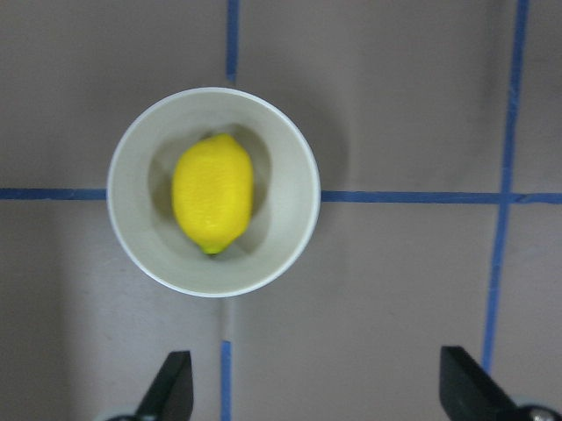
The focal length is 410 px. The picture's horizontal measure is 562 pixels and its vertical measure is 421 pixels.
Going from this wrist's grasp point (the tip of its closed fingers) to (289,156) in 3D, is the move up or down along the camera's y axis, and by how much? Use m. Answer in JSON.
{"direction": "up", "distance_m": 0.099}

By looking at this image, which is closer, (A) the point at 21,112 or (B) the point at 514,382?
(A) the point at 21,112

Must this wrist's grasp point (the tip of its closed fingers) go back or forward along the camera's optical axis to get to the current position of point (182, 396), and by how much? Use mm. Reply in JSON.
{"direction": "back", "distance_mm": 27}

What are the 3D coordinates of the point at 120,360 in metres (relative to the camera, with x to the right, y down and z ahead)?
(-0.153, 0.142, 0.385)

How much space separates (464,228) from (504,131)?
3.59 inches

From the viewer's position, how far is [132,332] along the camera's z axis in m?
0.381

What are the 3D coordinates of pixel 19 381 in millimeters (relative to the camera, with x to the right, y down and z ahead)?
(-252, 164, 388)

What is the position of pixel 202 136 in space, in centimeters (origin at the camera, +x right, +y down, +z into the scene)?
(-6.8, -6.3, 34.5)

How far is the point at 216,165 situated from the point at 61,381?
0.269m

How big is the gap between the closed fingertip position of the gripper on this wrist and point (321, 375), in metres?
0.250

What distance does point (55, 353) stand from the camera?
1.260 feet

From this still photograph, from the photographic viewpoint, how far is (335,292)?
0.377 metres

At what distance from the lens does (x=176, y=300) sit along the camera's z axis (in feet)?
1.239

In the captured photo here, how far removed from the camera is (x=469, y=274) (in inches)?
14.74

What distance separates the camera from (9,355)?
38.4 cm

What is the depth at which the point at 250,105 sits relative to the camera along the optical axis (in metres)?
0.293

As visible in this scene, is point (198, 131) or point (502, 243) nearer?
point (198, 131)

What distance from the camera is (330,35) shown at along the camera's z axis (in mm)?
343

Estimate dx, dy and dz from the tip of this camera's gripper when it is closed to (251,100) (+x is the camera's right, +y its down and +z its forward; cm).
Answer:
(-3.3, -13.4, 12.3)

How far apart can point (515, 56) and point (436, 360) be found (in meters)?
0.281

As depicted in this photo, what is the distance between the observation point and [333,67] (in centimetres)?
34.7

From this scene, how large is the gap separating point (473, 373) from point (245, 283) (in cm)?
20.5

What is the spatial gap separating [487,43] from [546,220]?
0.544 ft

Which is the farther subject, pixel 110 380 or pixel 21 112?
pixel 110 380

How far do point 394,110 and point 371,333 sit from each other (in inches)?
8.07
